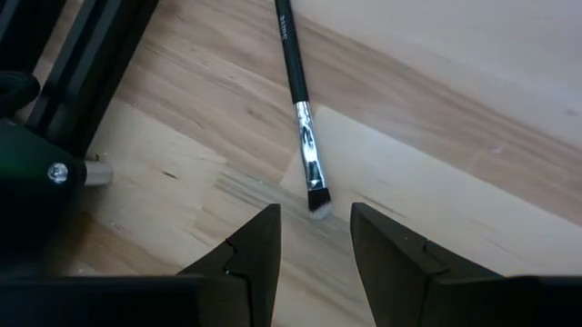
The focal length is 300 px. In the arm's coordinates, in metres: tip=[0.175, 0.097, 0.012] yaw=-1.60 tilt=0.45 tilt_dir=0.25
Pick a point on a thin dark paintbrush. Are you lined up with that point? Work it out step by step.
Thin dark paintbrush: pixel (300, 109)
Where the gripper would land: (322, 212)
Error right in the image ≈ -0.009 m
Error up in the image ≈ 0.049 m
Image right, in the arm's axes = (cos(yaw), sin(yaw)) = (cos(-1.60), sin(-1.60)) = (-0.029, -1.000)
Image up, in the arm's axes = (-sin(yaw), cos(yaw)) = (1.000, -0.029)
Move = error right × image right + error up × image up = -0.009 × (-0.029, -1.000) + 0.049 × (1.000, -0.029) = (0.049, 0.008) m
New position = tip + move = (0.175, 0.097) + (0.049, 0.008) = (0.224, 0.105) m
Distance to move = √(0.049² + 0.008²) = 0.050 m
Lined up (within 0.02 m)? 0.050 ≥ 0.02, so no
